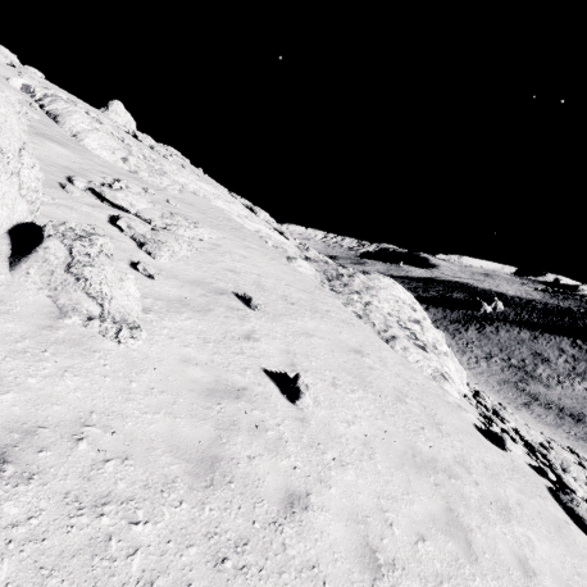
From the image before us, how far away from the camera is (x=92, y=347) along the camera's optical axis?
6035 mm

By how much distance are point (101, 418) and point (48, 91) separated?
21.0 metres

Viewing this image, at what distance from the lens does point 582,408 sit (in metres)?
46.9

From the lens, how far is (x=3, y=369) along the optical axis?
488 centimetres

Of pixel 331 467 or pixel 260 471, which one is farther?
pixel 331 467

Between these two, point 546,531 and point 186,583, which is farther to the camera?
point 546,531

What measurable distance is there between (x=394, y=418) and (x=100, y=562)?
6879 mm

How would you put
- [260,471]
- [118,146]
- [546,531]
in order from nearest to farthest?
[260,471] → [546,531] → [118,146]

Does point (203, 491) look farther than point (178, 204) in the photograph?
No

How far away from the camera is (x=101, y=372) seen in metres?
5.70

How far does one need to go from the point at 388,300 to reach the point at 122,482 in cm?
1655

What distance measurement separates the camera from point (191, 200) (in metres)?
19.1

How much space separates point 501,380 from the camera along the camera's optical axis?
51.9m

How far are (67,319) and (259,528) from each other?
4003 mm

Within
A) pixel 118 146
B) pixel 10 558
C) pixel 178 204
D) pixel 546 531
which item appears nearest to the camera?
pixel 10 558

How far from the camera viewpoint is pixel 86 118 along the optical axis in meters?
18.4

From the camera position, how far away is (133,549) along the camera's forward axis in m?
3.85

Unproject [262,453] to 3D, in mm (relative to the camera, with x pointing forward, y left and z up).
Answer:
(5927, 432, -2196)

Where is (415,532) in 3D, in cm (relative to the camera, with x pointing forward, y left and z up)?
(614, -175, -338)

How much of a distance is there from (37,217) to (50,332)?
406 centimetres

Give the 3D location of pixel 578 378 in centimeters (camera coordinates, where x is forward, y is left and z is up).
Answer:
(5643, -3883, -1139)

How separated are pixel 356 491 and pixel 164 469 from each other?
9.68 ft

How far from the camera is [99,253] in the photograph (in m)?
7.44
